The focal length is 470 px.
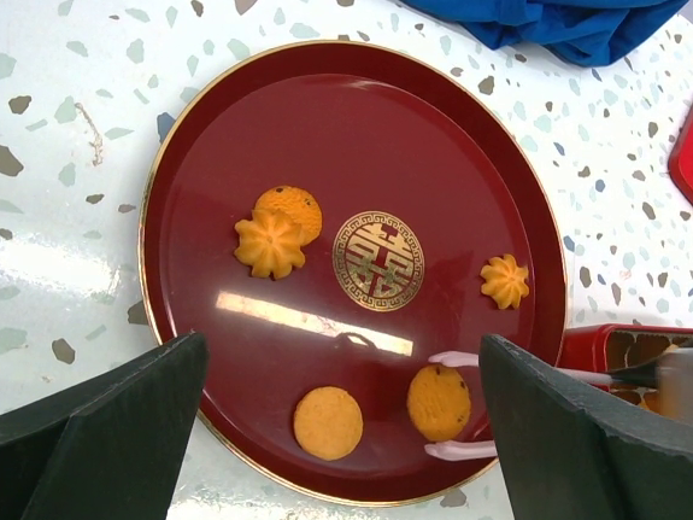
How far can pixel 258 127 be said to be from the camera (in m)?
0.310

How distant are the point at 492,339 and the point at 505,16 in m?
0.350

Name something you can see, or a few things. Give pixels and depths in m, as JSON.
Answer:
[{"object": "dark red plate", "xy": [336, 109], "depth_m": 0.337}, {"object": "gold emblem", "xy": [379, 260], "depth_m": 0.322}]

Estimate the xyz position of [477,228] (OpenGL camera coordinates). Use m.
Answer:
(0.103, 0.024, -0.364)

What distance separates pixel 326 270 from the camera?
30.6cm

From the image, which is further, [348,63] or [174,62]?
[348,63]

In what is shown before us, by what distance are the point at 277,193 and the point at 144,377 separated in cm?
20.3

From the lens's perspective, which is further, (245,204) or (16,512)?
(245,204)

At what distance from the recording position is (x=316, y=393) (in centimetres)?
27.8

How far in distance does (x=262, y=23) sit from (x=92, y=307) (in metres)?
0.220

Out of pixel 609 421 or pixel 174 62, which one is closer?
pixel 609 421

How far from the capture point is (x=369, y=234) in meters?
0.324

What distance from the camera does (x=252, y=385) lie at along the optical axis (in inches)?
10.70

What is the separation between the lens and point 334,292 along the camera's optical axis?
30.4 cm

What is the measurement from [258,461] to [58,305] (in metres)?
0.131

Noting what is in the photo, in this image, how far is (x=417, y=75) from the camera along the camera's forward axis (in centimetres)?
35.2

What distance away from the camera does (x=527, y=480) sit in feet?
0.346

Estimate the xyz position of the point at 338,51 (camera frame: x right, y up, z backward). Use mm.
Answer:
(-6, 143, -325)
